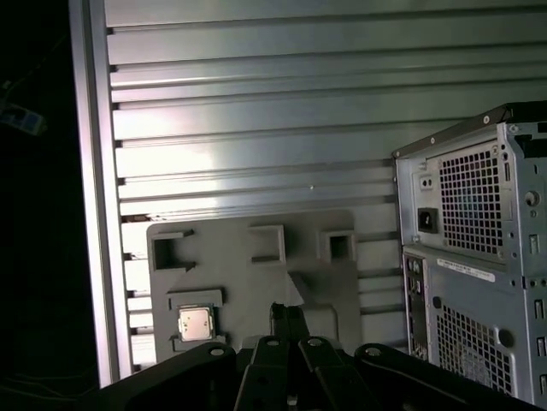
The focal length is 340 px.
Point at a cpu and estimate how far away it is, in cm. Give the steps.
Location: (195, 324)
Edges: (194, 305), (197, 340)
Apparent size = sqrt((197 - 194)^2 + (340 - 305)^2) = 35 px
Real size ≈ 3.5 cm
Depth = focal length * real size / apparent size = 340 * 3.5 / 35 = 34.0 cm
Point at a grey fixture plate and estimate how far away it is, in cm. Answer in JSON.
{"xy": [257, 275], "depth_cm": 35.5}
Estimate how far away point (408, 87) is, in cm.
36.6
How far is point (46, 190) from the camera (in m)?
1.171
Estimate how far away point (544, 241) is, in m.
0.196
